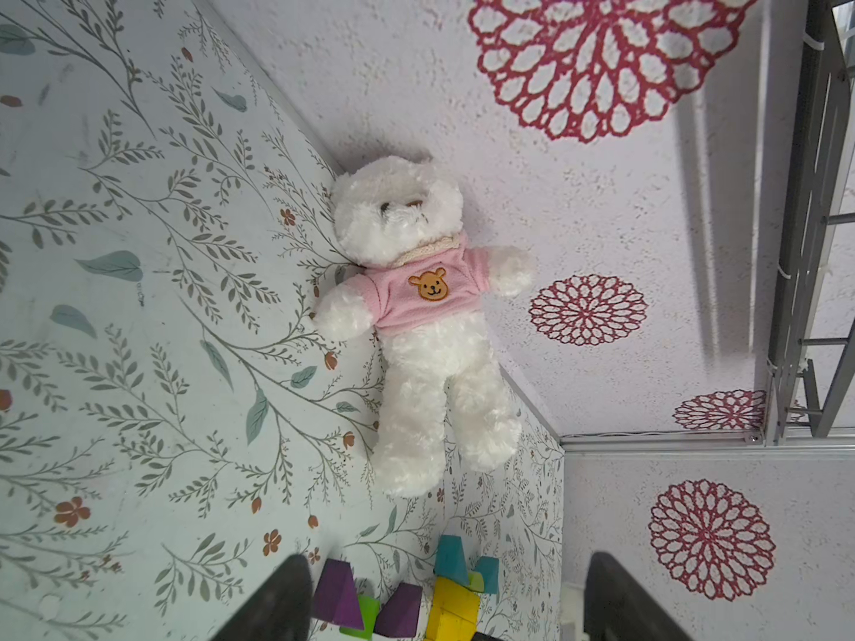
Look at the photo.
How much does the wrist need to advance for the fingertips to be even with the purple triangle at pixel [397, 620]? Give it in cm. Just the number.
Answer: 16.0
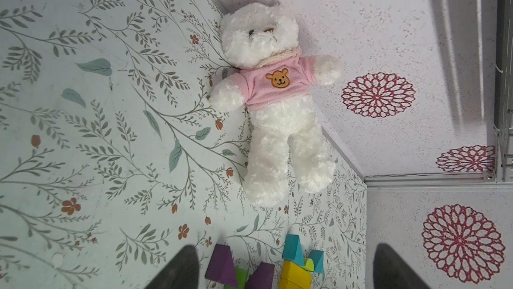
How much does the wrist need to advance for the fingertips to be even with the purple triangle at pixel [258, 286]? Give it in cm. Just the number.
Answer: 16.6
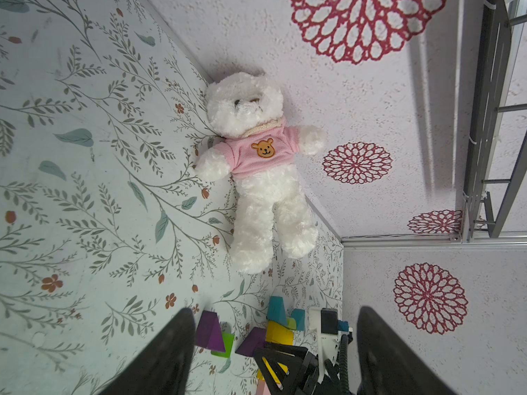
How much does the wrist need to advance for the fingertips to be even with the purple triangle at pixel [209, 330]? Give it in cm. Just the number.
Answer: 13.8
